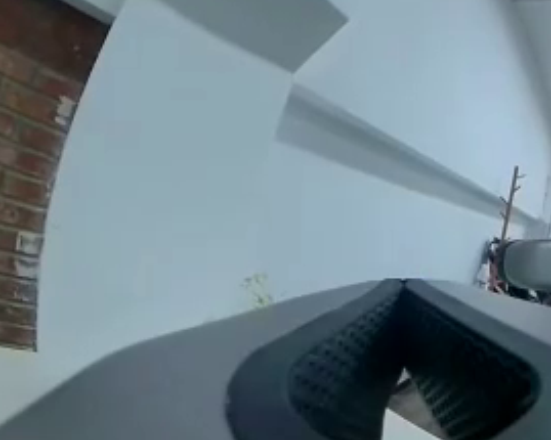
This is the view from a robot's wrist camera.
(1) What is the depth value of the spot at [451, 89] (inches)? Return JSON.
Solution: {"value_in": 47.5}
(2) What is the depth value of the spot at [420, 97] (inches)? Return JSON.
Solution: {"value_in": 42.5}
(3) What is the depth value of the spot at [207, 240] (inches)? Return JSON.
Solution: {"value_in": 29.2}
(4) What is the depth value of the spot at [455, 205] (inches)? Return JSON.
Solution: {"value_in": 71.5}
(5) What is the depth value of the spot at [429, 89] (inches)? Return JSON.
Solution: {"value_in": 43.2}
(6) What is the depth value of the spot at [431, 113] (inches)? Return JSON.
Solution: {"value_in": 45.2}
